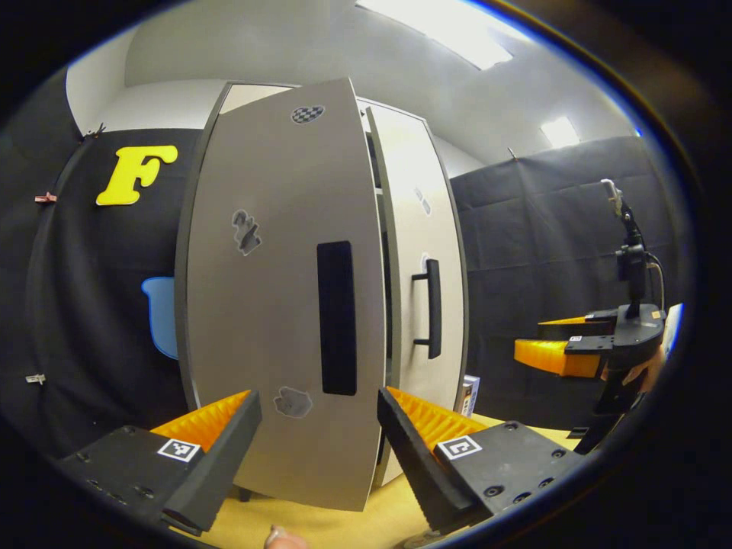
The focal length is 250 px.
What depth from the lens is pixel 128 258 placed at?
534 mm

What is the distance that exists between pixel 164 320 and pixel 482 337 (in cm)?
143.2

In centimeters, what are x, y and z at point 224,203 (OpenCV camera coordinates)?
(-19.9, -12.1, 29.5)

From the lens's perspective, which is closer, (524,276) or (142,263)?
(142,263)

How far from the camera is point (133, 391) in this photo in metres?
0.46

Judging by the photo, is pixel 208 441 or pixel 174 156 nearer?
pixel 208 441

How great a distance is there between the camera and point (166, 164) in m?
0.65

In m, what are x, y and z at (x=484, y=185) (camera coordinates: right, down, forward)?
(0.713, -0.571, 1.217)

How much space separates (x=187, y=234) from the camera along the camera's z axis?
29.8 cm

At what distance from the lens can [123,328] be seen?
19.30 inches

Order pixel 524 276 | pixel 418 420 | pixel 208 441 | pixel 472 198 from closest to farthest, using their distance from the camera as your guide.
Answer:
pixel 208 441
pixel 418 420
pixel 524 276
pixel 472 198

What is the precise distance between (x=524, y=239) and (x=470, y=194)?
17.54 inches

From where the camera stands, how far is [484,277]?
3.963ft

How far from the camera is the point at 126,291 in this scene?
0.52 metres

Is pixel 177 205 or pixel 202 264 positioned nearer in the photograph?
pixel 202 264

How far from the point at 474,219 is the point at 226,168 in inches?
50.67

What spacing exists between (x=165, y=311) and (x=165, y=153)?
768 mm

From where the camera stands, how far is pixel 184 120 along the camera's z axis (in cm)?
73.4

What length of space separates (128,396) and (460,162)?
3.16 metres

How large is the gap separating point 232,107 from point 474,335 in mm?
1435

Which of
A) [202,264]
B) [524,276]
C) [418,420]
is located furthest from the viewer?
[524,276]

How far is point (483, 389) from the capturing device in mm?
1070

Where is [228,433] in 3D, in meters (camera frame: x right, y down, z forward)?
(-0.058, 0.084, 0.076)
